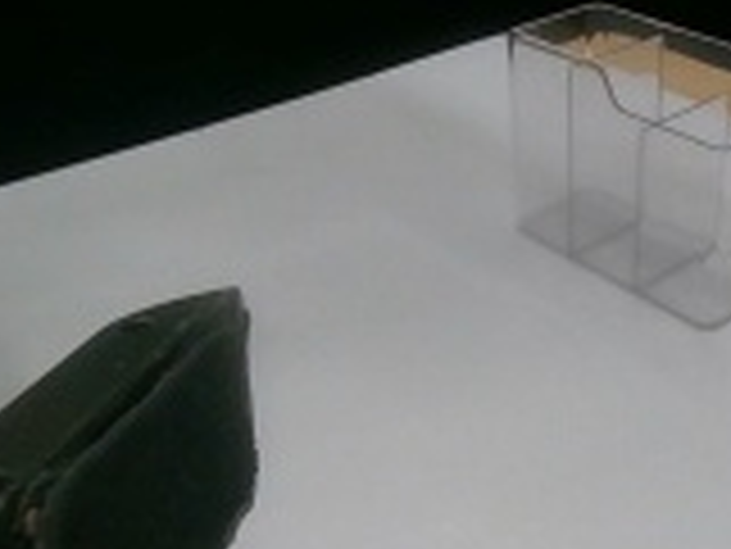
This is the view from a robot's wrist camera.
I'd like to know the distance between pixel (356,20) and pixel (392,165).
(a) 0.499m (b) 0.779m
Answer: (b)
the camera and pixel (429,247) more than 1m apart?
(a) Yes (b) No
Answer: (b)
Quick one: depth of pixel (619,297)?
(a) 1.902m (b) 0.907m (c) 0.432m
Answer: (c)
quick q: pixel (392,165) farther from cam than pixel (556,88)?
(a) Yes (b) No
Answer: (a)
